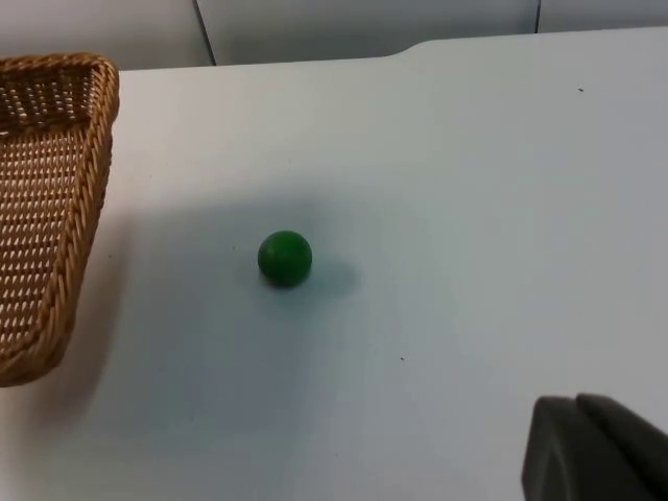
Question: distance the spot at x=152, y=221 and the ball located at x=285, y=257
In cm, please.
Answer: I get 16.7cm.

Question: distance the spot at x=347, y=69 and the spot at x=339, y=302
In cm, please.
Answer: I get 33.7cm.

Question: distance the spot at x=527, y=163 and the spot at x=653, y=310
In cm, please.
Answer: I get 18.3cm.

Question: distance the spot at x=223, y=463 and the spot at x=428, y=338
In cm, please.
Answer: I get 17.1cm.

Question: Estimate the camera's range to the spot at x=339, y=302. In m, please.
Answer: Roughly 0.509m from the viewpoint.

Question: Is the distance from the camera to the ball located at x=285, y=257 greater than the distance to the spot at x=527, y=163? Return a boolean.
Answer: false

